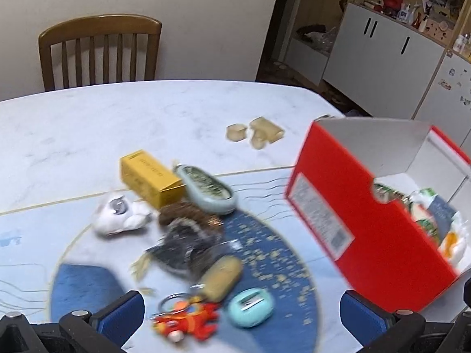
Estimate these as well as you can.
(1) how wide would u say the yellow box near [145, 176] is
Tell me briefly.
Solution: Around 4.2 cm across.
(2) What's the 3D distance the small plush near [118, 215] to the yellow box near [145, 176]? Tell me briefly.
Solution: Around 5.4 cm.
